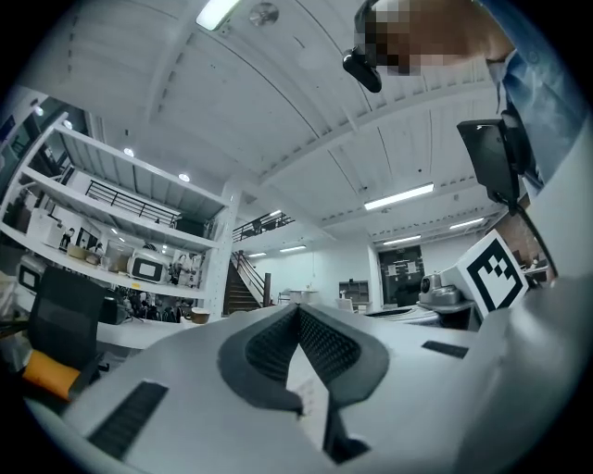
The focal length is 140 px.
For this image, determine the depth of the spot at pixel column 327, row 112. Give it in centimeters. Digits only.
127

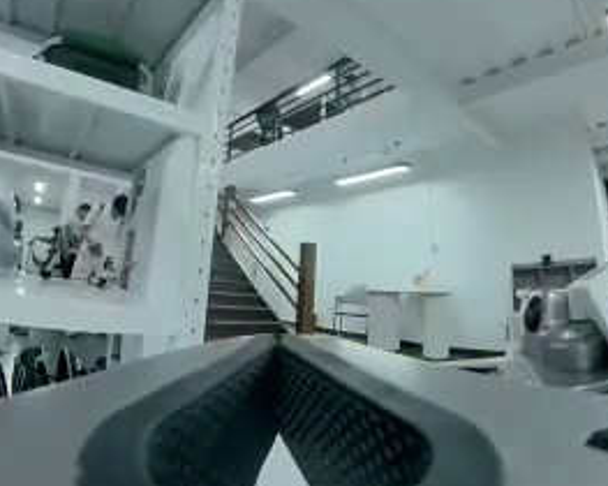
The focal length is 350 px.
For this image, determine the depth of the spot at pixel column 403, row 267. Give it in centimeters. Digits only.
439

